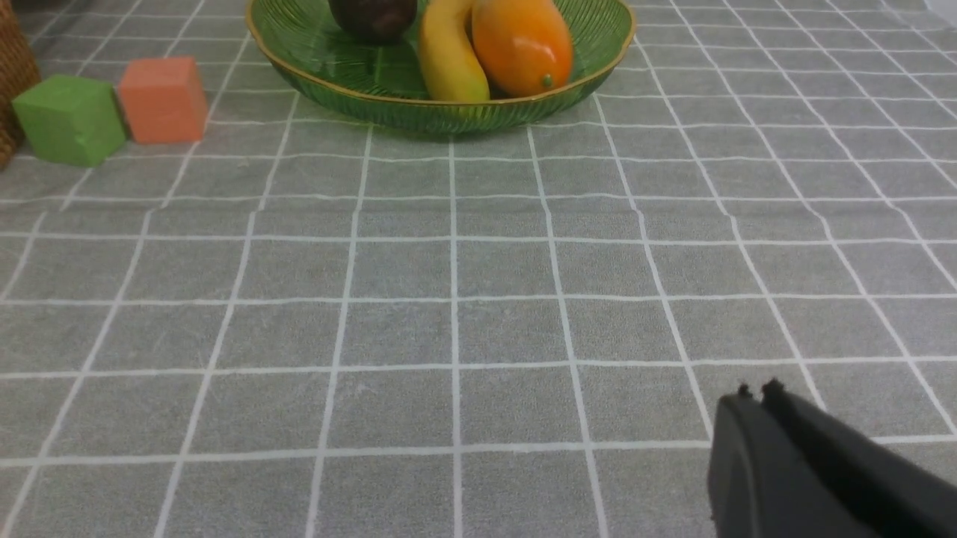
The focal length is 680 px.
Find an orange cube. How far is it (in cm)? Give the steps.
Location: (161, 84)
Endpoints: (160, 58), (164, 142)
Apparent size = sqrt((164 - 160)^2 + (142 - 58)^2) = 84 px
Real size ≈ 4.7 cm
Distance from the camera = focal length * real size / apparent size = 680 * 4.7 / 84 = 38.0 cm
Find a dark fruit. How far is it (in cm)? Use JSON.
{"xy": [370, 28], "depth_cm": 47.5}
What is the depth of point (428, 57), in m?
0.414
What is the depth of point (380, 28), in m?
0.475
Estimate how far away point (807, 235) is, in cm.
35.0
